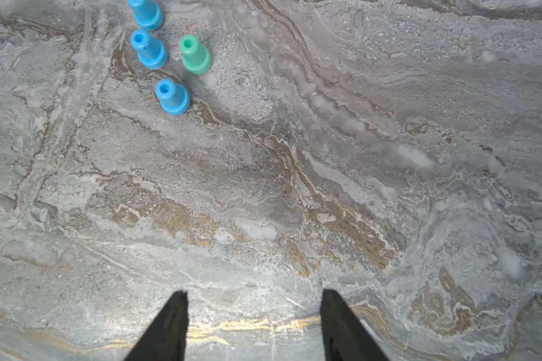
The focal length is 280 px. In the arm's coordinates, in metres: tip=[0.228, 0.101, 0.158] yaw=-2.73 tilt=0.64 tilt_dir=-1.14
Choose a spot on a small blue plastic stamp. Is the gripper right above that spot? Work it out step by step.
Small blue plastic stamp: pixel (171, 93)
Spot straight below the gripper: (261, 244)
Gap right in the picture ~ -0.073 m
Gap up in the picture ~ 0.115 m
Picture right, in the arm's axes = (cos(yaw), sin(yaw)) = (cos(-2.73), sin(-2.73)) = (-0.916, -0.400)
Picture up, in the arm's axes = (-sin(yaw), cos(yaw)) = (0.400, -0.916)
Move = gap right * picture right + gap up * picture up = -0.073 * (-0.916, -0.400) + 0.115 * (0.400, -0.916) = (0.113, -0.076) m
Target = tip + move = (0.228, 0.101) + (0.113, -0.076) = (0.341, 0.025) m
Length of the move = sqrt(0.113**2 + (-0.076)**2) = 0.136 m
Lined up (within 0.02 m)? 0.136 >= 0.02, so no
